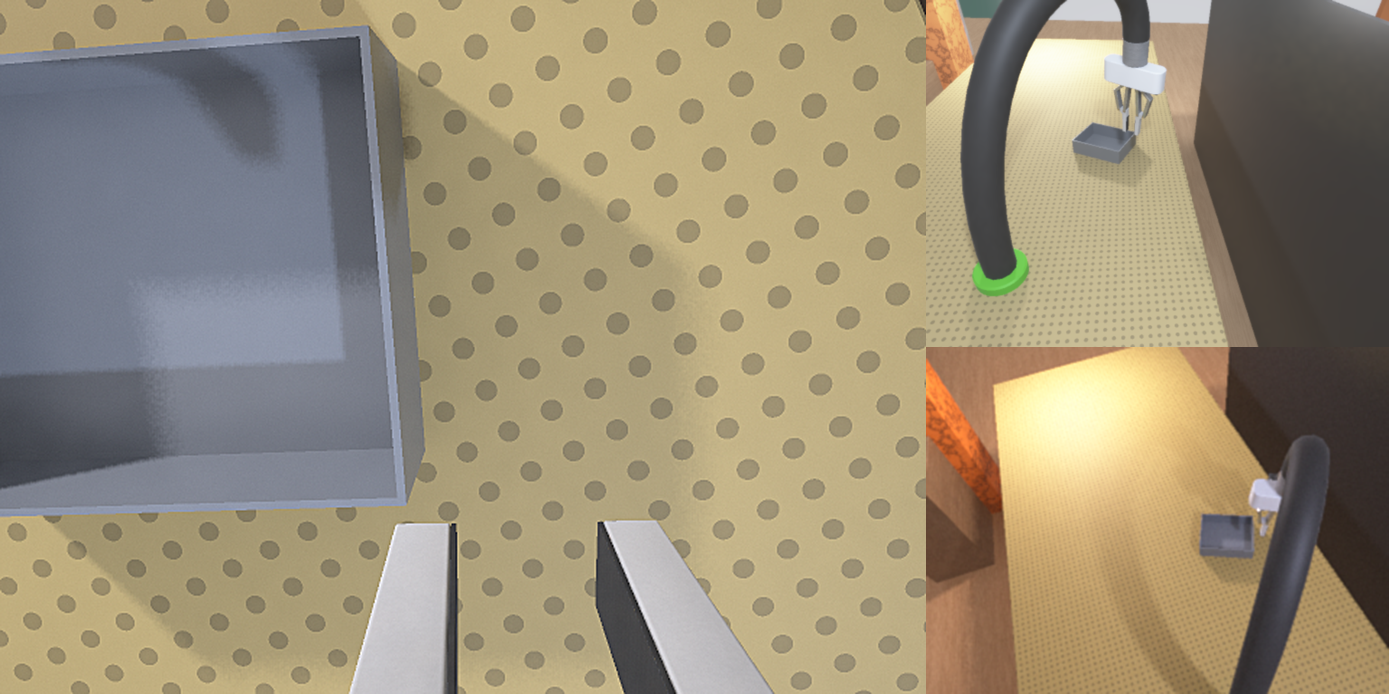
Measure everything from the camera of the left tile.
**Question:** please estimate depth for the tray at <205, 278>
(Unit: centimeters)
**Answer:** 20.6 cm

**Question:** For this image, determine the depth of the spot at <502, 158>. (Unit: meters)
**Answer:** 0.197 m

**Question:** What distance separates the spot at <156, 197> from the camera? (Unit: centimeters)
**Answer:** 20.2 cm

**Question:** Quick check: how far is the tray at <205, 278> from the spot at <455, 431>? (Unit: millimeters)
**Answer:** 85 mm

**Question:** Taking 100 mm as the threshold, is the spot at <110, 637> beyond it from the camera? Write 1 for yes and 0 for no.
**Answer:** 1

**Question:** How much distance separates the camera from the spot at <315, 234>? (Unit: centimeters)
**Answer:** 20.1 cm

